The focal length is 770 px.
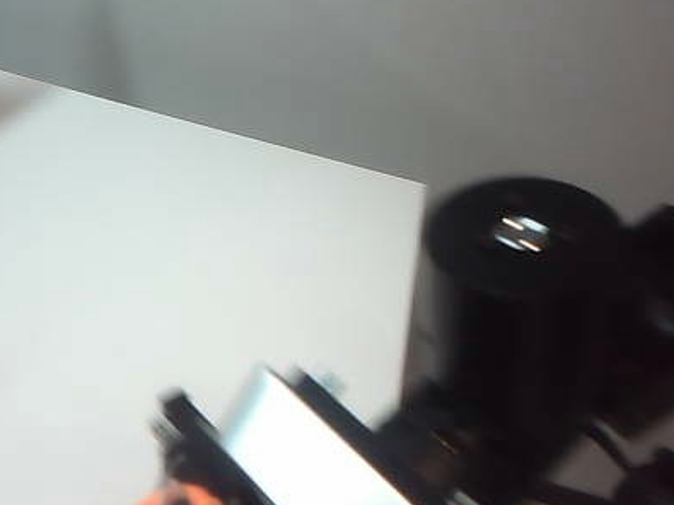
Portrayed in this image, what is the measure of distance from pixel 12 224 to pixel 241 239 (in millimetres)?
247

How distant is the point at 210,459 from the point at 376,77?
104.1cm

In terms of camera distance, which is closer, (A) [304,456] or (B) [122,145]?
(A) [304,456]

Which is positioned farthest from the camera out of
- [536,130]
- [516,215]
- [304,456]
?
[536,130]

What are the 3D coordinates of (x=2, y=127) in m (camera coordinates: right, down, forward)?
(-0.437, -0.164, 0.981)

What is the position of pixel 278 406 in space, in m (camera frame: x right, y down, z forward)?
(-0.014, 0.037, 0.186)

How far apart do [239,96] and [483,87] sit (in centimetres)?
39.8

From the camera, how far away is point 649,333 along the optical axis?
1.002 feet

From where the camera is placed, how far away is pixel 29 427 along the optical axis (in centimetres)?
56.9

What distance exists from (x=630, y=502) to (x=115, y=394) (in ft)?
1.248

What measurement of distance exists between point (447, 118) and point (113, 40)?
575mm

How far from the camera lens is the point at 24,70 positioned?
1.340 m

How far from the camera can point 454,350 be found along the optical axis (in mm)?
263

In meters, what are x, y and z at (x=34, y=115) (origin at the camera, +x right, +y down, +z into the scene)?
(-0.416, -0.189, 1.035)

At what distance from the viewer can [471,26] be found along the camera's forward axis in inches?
46.01

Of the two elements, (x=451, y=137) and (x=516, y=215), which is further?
(x=451, y=137)

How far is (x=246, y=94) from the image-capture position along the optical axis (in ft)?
4.223

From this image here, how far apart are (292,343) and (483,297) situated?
0.509 m

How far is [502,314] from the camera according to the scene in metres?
0.241

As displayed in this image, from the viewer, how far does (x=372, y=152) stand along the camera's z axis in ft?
4.262

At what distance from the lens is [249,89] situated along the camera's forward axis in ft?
4.202

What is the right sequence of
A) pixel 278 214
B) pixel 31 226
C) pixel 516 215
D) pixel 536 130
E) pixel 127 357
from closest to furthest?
pixel 516 215, pixel 127 357, pixel 31 226, pixel 278 214, pixel 536 130

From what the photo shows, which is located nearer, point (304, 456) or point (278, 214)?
point (304, 456)
